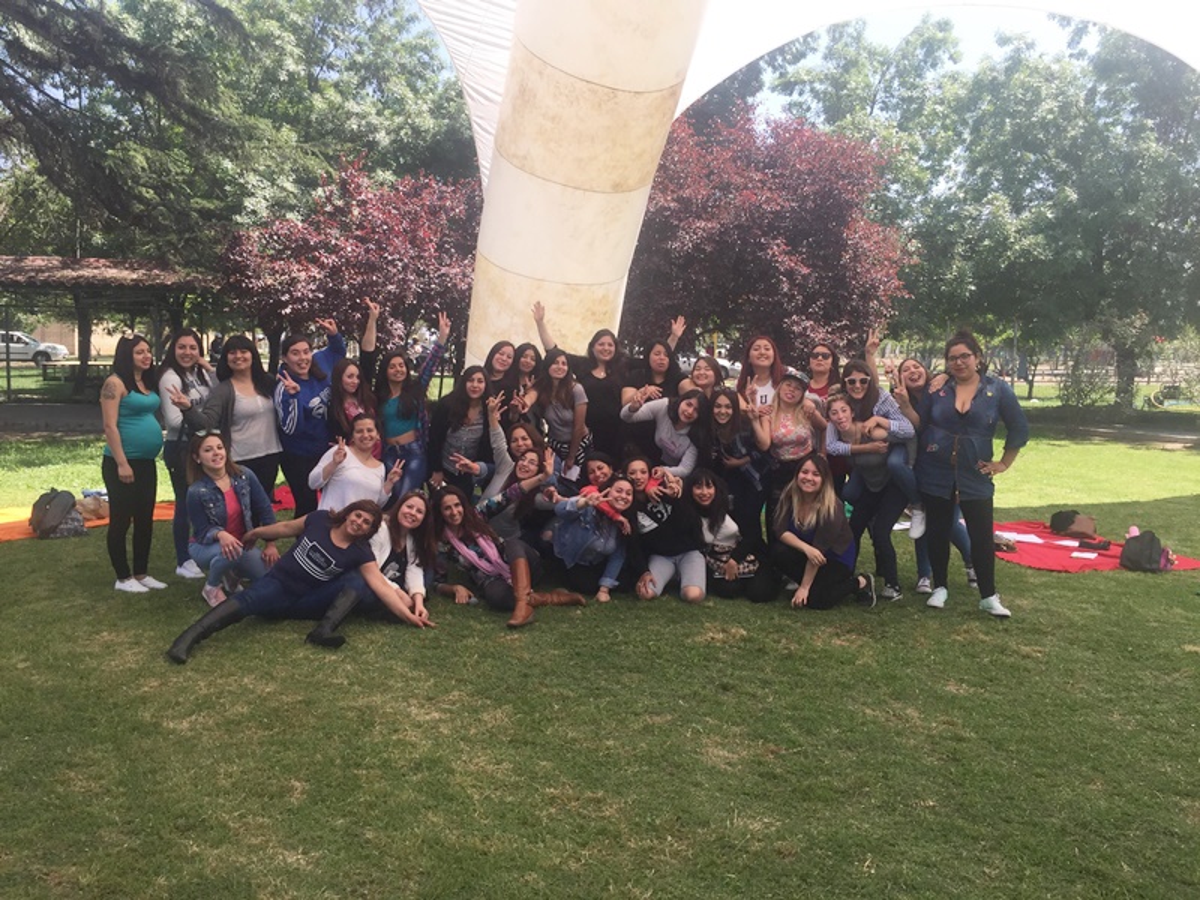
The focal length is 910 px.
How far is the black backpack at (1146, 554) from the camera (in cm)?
647.7
